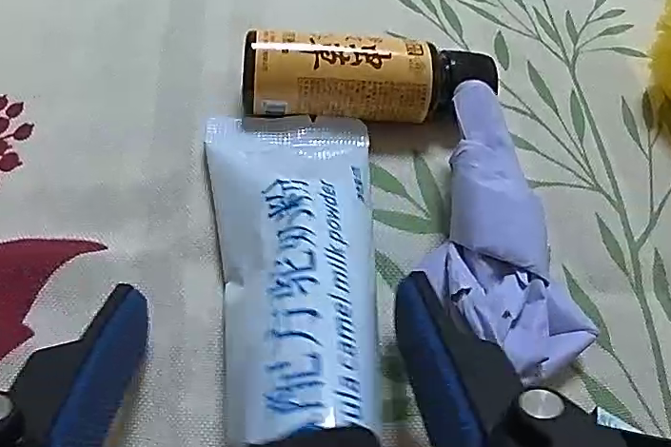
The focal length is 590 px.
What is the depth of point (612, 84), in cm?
18.1
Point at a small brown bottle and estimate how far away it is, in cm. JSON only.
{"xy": [295, 73], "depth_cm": 14.9}
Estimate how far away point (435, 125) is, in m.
0.165
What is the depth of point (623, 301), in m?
0.130
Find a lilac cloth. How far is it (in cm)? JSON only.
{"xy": [490, 271], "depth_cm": 12.0}
